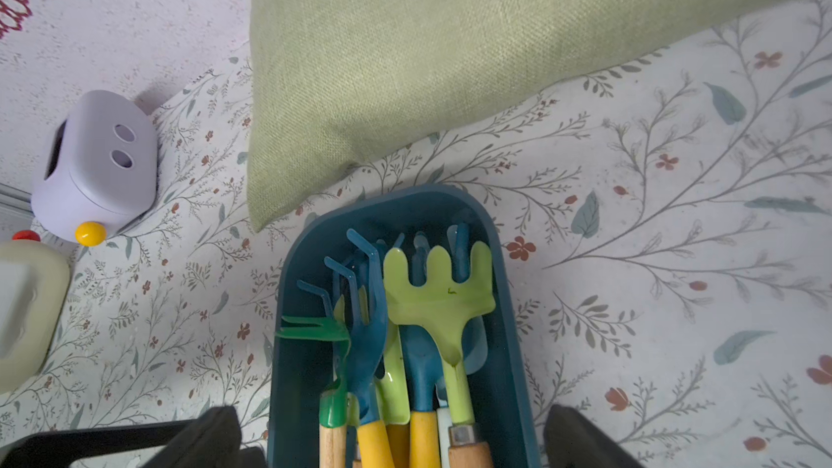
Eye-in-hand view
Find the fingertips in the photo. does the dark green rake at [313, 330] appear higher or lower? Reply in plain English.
In the photo, the dark green rake at [313, 330] appears higher than the fingertips.
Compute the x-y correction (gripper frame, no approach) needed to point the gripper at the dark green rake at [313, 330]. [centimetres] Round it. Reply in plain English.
The sideways and vertical offset from the gripper's axis to the dark green rake at [313, 330] is 6 centimetres to the left and 7 centimetres down.
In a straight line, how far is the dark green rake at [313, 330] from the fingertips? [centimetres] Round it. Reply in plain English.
The separation between the fingertips and the dark green rake at [313, 330] measures 15 centimetres.
